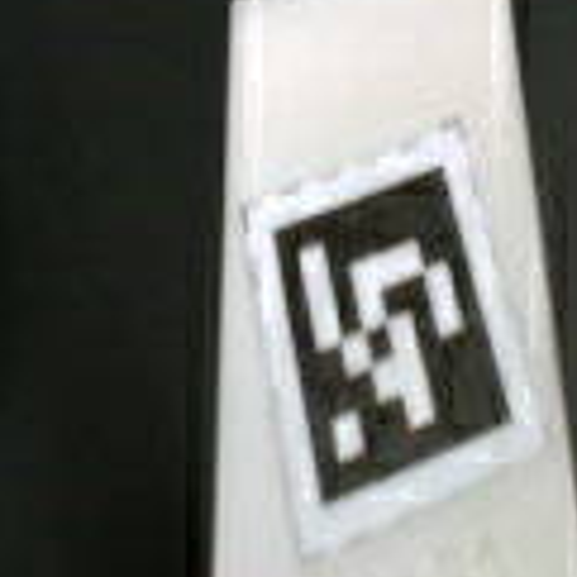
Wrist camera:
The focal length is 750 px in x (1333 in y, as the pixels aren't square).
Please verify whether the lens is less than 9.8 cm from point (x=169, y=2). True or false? False
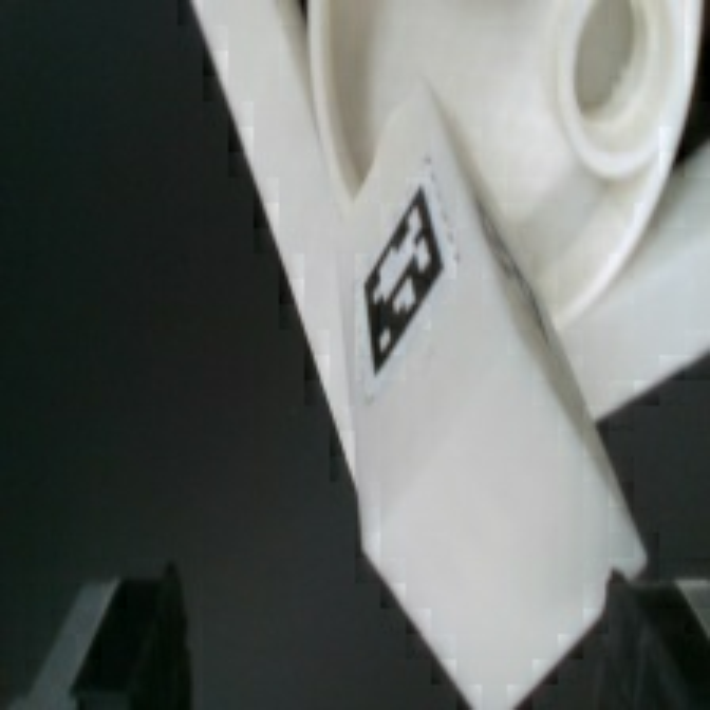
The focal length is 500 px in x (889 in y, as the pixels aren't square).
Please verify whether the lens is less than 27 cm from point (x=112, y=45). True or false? True
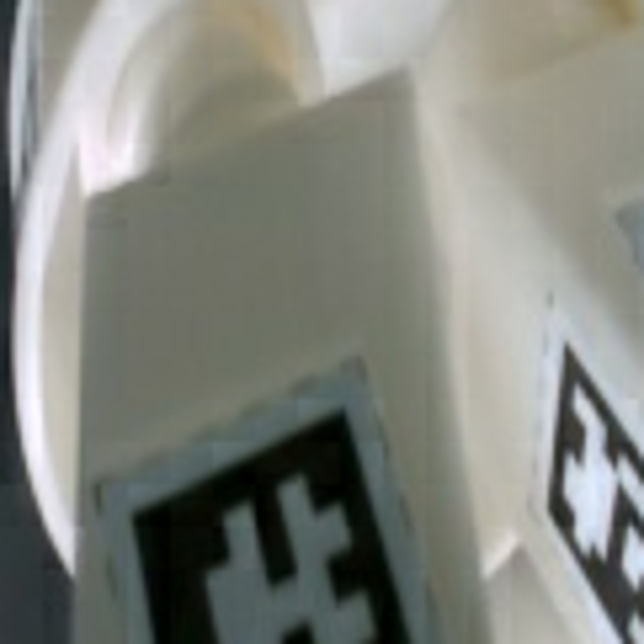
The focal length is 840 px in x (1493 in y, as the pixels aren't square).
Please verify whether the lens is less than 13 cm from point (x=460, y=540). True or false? True
